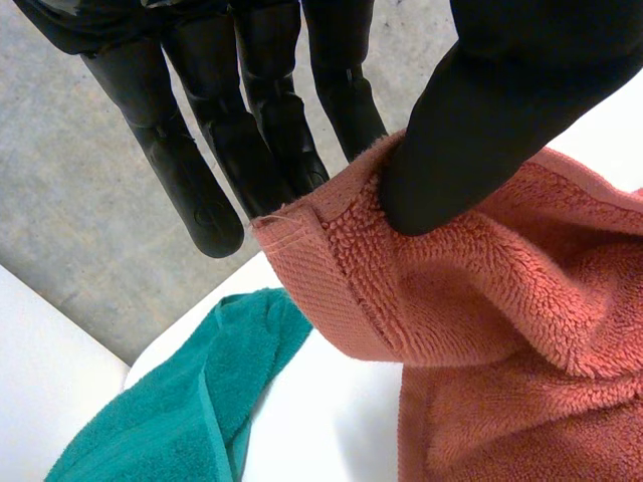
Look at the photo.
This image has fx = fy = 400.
- depth margin the spot at (10, 98) over the spot at (147, 401): 18.6 cm
- the spot at (157, 373) depth (from camera): 36.9 cm
- camera range to the spot at (219, 457): 26.0 cm
- range to the spot at (138, 246): 60.1 cm
- nearer the camera, the spot at (27, 362) or the spot at (318, 446): The spot at (318, 446)
